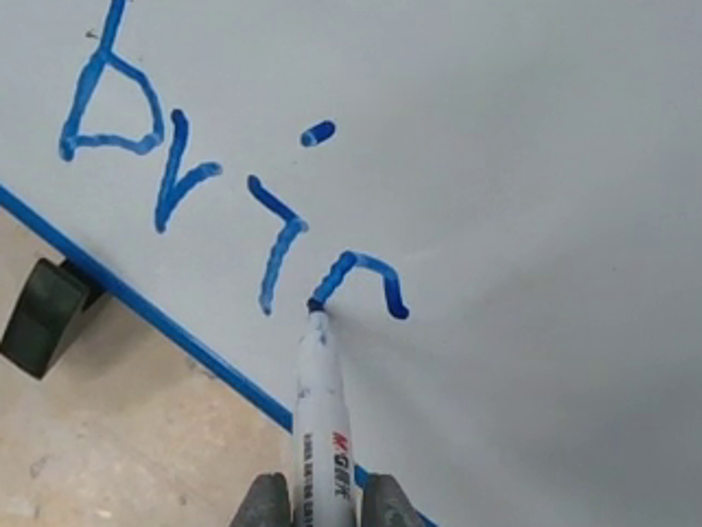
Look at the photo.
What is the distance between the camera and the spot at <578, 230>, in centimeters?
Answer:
It's 15.6 centimeters away.
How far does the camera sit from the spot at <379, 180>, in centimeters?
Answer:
17.2 centimeters or so.
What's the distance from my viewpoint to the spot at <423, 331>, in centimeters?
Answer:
Roughly 18.5 centimeters.
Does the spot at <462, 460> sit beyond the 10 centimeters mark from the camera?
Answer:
Yes.
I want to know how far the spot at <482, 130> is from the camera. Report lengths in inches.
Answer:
Looks like 6.2 inches.
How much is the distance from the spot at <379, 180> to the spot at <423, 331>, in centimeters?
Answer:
Best guess: 3.2 centimeters.
